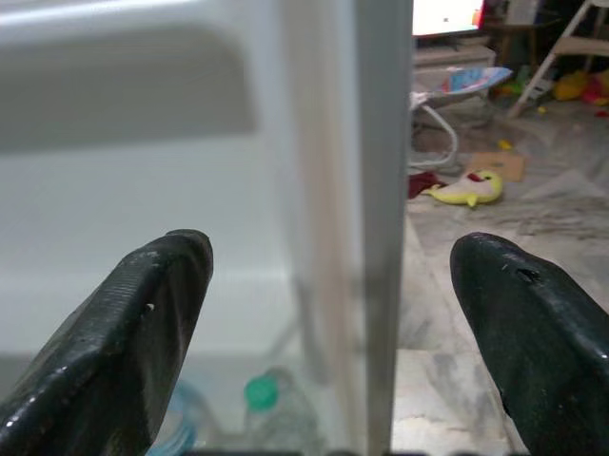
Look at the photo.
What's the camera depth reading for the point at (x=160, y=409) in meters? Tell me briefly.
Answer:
0.072 m from the camera.
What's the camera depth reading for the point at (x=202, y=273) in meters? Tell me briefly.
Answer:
0.097 m from the camera.
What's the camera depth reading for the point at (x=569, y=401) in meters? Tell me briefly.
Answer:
0.061 m from the camera.
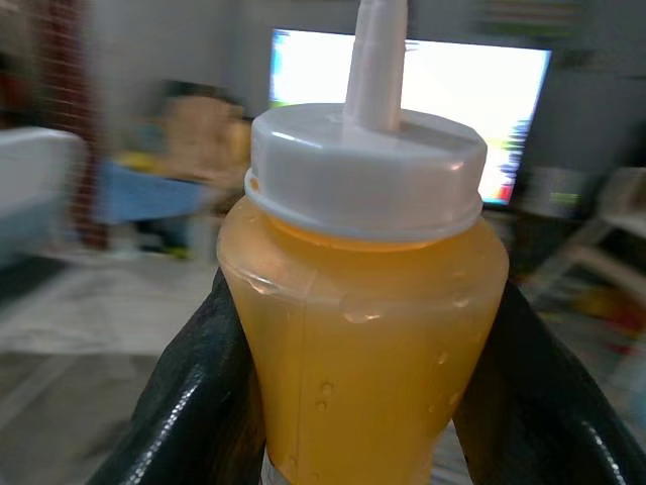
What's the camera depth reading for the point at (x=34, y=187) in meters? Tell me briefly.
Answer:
0.892 m from the camera.
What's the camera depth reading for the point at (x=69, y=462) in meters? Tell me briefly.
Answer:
0.904 m from the camera.
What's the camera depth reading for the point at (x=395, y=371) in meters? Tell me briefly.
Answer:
0.057 m from the camera.
